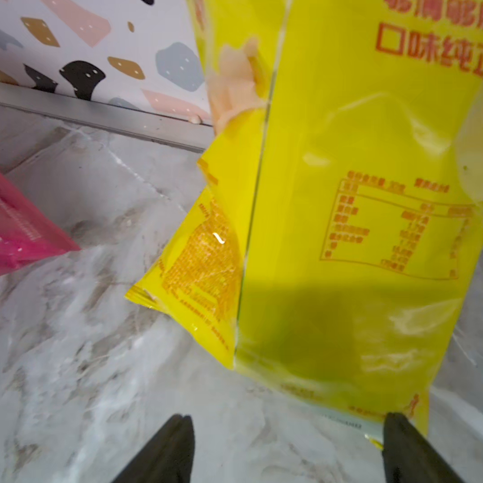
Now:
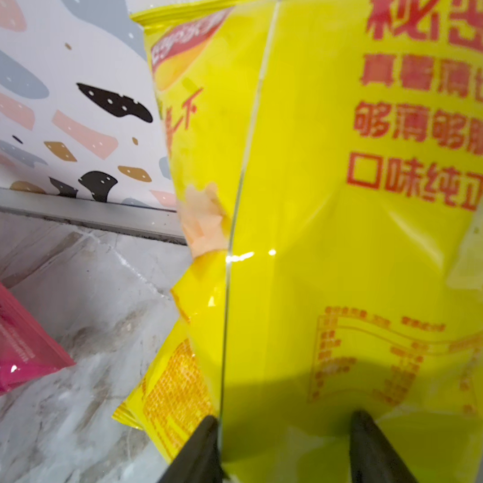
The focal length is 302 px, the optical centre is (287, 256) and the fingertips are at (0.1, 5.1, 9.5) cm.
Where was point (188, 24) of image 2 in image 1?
out of view
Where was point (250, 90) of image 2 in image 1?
out of view
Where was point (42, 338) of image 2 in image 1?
[45, 222]
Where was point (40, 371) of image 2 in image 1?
[47, 251]
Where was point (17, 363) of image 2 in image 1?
[25, 242]
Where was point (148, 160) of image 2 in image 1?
[143, 52]
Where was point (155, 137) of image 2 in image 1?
[155, 23]
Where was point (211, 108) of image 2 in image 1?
out of view
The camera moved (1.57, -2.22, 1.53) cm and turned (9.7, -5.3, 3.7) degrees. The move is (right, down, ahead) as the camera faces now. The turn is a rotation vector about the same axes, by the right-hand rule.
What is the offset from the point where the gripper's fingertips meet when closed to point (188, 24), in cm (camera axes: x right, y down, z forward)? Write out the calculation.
In image 1: out of view, so can't triangulate
Depth: about 10.5 cm
Right of the camera: about -3.5 cm
Down from the camera: about -7.5 cm
From the fingertips = (right, down, depth) - fingertips = (-3.5, -7.5, 10.5) - (0.1, 5.1, 9.5) = (-3.6, -12.6, 1.0) cm
Would closing now pinch that exact spot? no
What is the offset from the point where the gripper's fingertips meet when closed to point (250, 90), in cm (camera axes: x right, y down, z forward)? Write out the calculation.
In image 1: out of view, so can't triangulate
Depth: about 8.0 cm
Right of the camera: about -1.0 cm
Down from the camera: about -4.1 cm
From the fingertips = (right, down, depth) - fingertips = (-1.0, -4.1, 8.0) - (0.1, 5.1, 9.5) = (-1.1, -9.2, -1.5) cm
Would closing now pinch that exact spot? no
